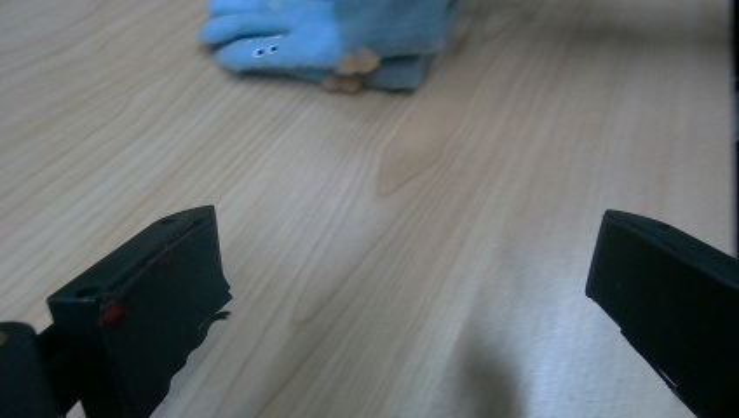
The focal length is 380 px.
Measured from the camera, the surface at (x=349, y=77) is 181 millimetres away.
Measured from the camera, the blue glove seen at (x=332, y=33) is 176 millimetres away.
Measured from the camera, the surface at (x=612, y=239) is 85 millimetres away.
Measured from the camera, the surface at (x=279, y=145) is 166 millimetres away.
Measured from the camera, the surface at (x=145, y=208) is 145 millimetres away.
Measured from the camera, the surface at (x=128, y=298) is 54 millimetres away.
